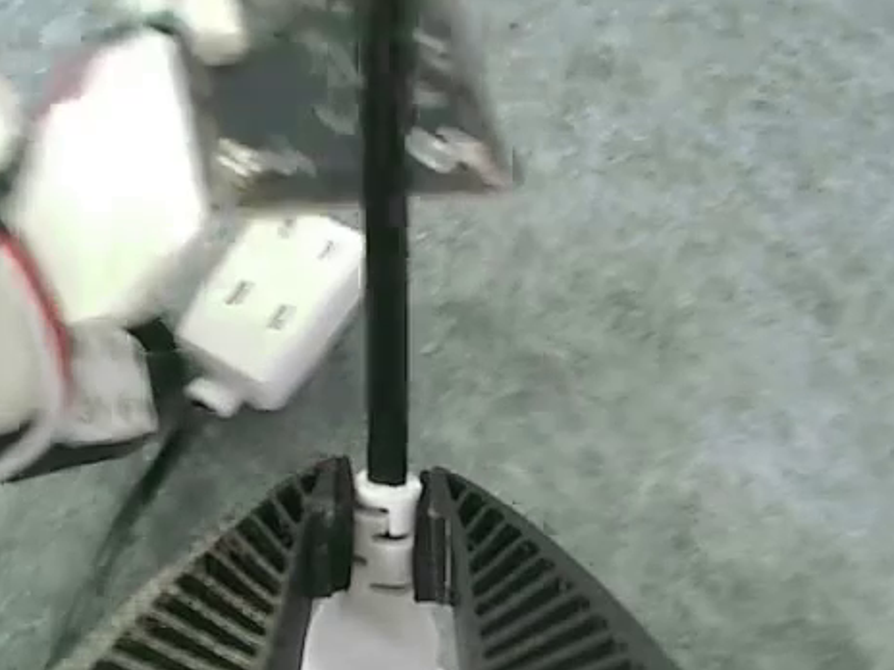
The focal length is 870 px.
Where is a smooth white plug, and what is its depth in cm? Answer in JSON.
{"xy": [259, 326], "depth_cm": 21.3}
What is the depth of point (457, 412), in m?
0.228
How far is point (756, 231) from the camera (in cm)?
25.0
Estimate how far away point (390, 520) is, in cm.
12.0
